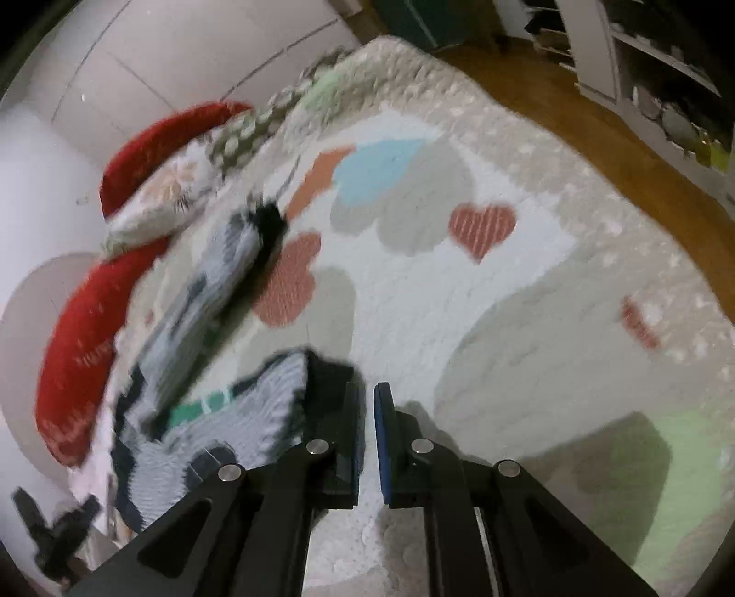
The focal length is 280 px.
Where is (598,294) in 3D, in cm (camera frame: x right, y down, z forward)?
(12.1, -1.1, 10.7)

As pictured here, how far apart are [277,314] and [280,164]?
0.286 m

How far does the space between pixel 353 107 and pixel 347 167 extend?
0.539 feet

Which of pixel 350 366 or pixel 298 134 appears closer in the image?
pixel 350 366

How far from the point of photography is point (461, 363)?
13.3cm

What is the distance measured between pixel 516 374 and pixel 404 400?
5.9 cm

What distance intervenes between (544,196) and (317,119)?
35.6cm

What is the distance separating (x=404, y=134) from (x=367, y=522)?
0.996 ft

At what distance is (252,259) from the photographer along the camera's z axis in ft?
0.793

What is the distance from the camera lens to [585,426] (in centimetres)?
8.7

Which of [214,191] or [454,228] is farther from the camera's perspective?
[214,191]

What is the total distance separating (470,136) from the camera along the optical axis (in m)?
0.192

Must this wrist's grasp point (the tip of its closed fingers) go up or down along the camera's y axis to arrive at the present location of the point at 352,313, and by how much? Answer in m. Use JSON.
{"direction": "up", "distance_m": 0.038}

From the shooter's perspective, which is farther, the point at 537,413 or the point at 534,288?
the point at 534,288

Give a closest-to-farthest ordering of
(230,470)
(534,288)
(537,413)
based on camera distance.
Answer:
(230,470) < (537,413) < (534,288)

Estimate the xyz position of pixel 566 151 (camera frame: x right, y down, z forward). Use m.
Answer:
(0.167, -0.135, 0.156)

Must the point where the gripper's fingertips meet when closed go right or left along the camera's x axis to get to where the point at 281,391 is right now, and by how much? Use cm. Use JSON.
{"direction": "left", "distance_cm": 4.9}

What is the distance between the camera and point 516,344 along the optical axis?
4.83 inches

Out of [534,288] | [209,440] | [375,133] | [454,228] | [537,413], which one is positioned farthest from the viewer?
[375,133]

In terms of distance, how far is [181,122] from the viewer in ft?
1.887

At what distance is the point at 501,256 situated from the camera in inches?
5.64

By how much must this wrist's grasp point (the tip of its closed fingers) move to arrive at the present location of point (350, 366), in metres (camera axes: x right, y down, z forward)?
(-0.008, -0.006, 0.038)

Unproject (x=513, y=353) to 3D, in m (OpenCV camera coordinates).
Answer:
(0.073, 0.018, 0.122)

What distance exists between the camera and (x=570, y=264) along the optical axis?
121 mm

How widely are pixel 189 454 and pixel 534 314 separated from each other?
0.294 m

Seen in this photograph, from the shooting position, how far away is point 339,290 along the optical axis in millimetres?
197

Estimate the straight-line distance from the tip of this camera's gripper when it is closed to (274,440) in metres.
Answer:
0.068
